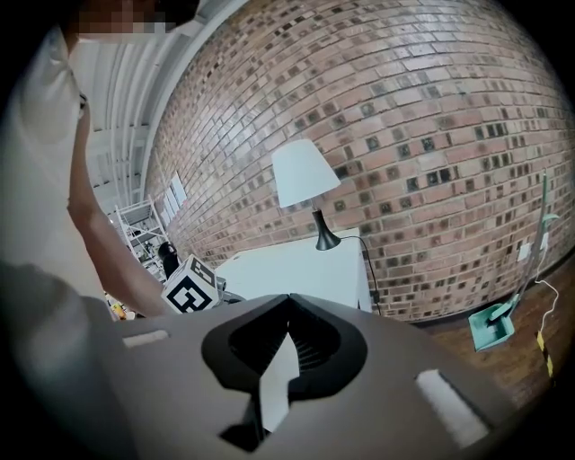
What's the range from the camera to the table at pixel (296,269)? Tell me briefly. I'd estimate 0.421 m.
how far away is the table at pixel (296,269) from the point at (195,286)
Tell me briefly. Approximately 0.311 m.
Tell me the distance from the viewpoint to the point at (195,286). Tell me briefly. 0.154 m, roughly.
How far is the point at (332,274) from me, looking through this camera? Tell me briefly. It's about 0.323 m away.
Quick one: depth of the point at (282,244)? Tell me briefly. It's about 0.704 m away.
